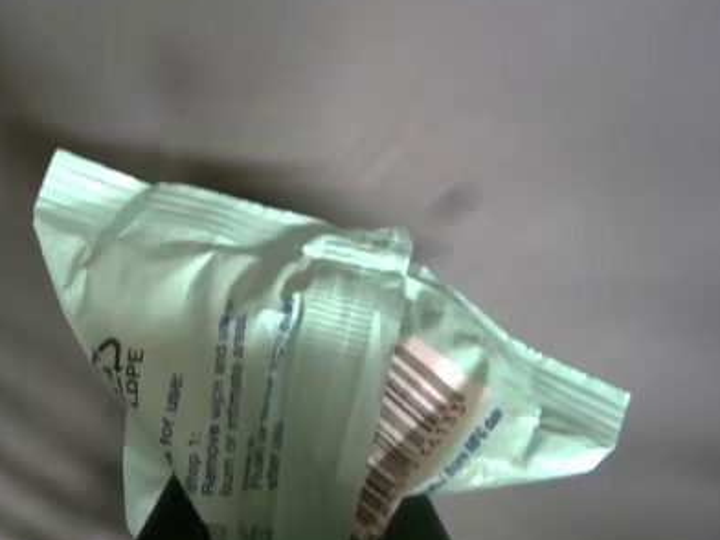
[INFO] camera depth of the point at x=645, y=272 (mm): 138
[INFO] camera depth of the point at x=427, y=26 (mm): 121
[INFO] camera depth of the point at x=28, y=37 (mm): 107
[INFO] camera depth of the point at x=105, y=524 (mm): 131
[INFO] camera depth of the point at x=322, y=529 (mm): 72
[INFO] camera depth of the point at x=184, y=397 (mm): 72
